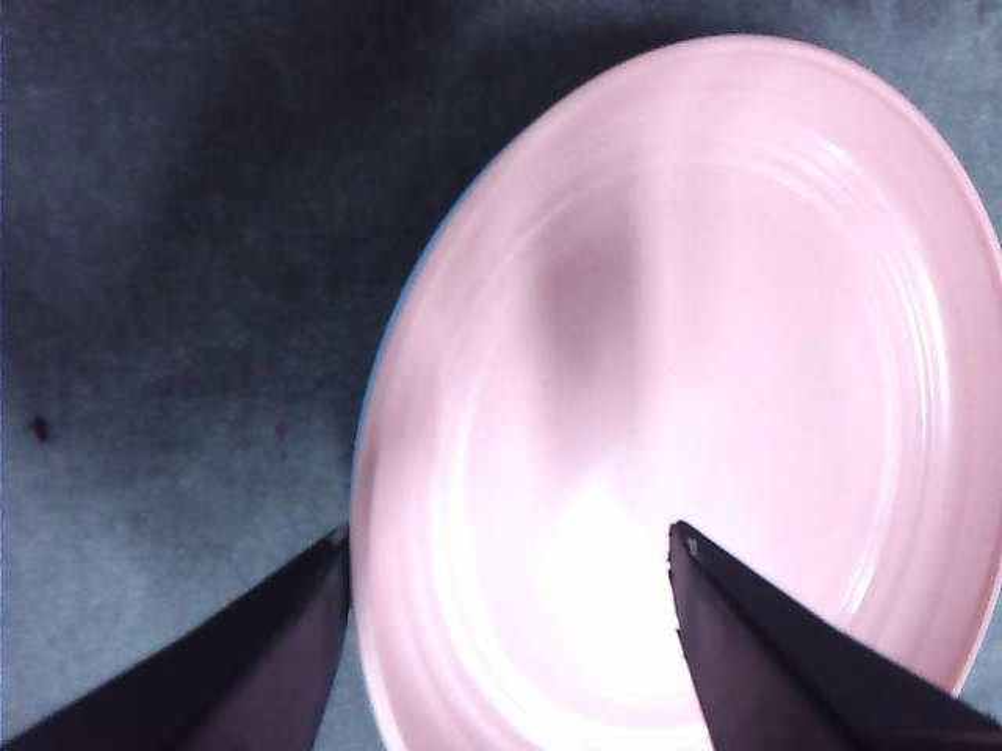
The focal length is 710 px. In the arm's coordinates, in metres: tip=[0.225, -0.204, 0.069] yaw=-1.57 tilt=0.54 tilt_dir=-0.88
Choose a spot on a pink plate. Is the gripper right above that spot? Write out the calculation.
Pink plate: at (705, 360)
Where the gripper would land: (456, 511)
Gap right in the picture ~ 0.072 m
Gap up in the picture ~ 0.032 m
Picture right, in the arm's axes = (cos(yaw), sin(yaw)) = (cos(-1.57), sin(-1.57)) = (0.001, -1.000)
Picture up, in the arm's axes = (-sin(yaw), cos(yaw)) = (1.000, 0.001)
Move = gap right * picture right + gap up * picture up = 0.072 * (0.001, -1.000) + 0.032 * (1.000, 0.001) = (0.032, -0.072) m
Target = tip + move = (0.225, -0.204) + (0.032, -0.072) = (0.257, -0.276) m
Length of the move = sqrt(0.032**2 + (-0.072)**2) = 0.079 m
Lined up (within 0.02 m)? 0.079 >= 0.02, so no
